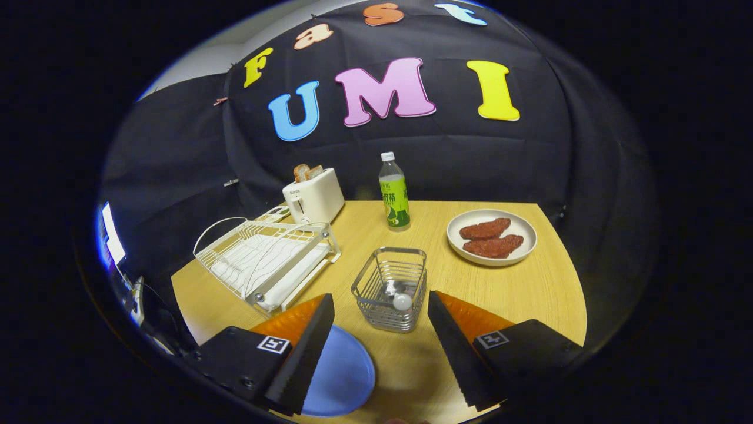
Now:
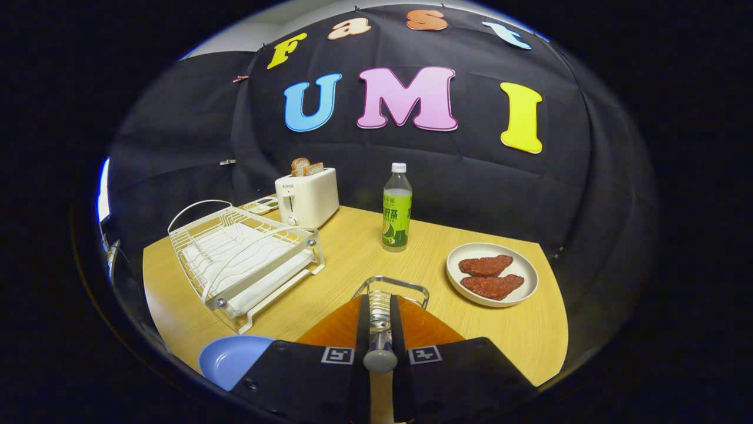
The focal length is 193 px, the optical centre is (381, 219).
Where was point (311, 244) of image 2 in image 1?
[325, 236]
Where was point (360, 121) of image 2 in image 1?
[346, 121]
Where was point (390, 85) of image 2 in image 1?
[366, 83]
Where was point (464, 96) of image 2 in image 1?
[436, 81]
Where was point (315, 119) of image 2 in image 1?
[304, 127]
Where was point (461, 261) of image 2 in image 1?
[461, 229]
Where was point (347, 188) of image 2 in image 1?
[348, 183]
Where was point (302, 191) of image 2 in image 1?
[308, 194]
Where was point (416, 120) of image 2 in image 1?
[397, 110]
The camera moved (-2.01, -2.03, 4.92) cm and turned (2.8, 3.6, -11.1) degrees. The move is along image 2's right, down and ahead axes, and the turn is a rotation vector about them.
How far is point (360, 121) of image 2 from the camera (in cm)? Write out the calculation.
In image 1: (346, 121)
Lens distortion: too large to triangulate
Estimated depth ≈ 59.4 cm
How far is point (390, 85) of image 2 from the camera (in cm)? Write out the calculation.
In image 1: (366, 83)
Lens distortion: too large to triangulate
Estimated depth ≈ 50.0 cm
